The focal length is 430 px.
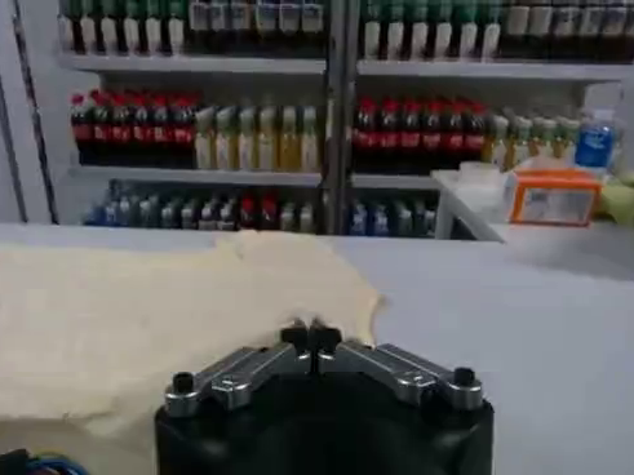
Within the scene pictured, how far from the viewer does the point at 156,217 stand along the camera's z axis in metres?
1.528

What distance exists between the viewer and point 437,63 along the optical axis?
53.23 inches

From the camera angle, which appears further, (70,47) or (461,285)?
(70,47)

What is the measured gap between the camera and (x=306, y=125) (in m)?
1.427

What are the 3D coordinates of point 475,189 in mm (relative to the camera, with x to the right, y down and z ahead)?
(398, -121, 1091)

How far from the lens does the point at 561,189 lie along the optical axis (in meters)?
0.809

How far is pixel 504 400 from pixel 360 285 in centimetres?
23.2

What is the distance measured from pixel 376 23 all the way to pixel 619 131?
0.868 m

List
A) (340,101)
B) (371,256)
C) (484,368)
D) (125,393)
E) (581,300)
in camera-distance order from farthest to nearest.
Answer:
(340,101)
(371,256)
(581,300)
(484,368)
(125,393)

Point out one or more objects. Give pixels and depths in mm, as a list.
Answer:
- fabric [115, 323]: 460 mm

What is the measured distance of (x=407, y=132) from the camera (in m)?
1.423

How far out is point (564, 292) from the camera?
57.5 cm

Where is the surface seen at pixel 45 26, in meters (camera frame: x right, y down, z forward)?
(-0.870, -0.676, 1.335)

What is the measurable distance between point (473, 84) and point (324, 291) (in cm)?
136.1

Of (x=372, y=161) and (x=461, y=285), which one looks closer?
(x=461, y=285)

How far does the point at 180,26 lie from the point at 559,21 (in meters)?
1.175

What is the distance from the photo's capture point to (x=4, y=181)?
2.134 metres

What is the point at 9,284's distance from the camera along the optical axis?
20.91 inches
